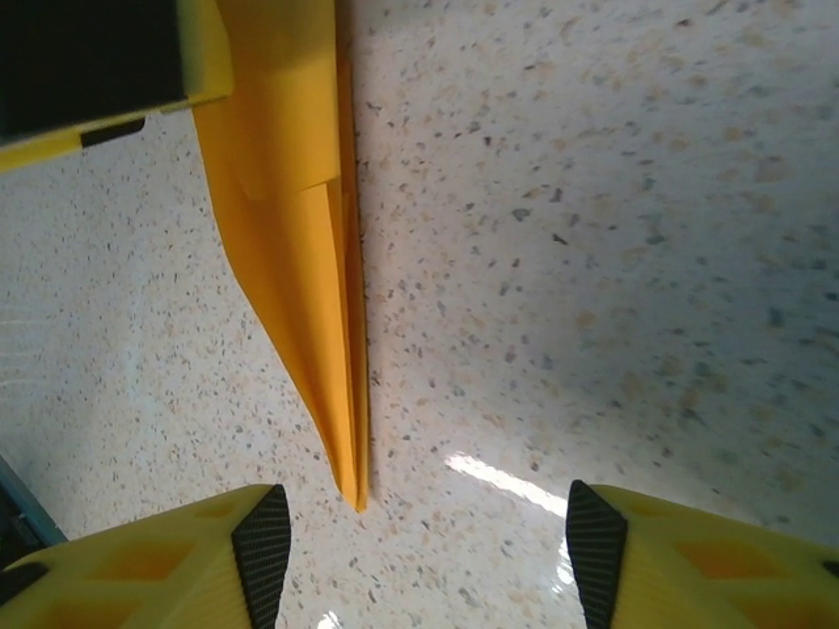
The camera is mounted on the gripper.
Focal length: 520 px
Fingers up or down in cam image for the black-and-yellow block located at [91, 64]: Up
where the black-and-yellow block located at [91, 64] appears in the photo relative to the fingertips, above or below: Above
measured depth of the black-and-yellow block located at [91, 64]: 0.090 m
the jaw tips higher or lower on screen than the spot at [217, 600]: Higher
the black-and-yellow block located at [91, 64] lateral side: Left
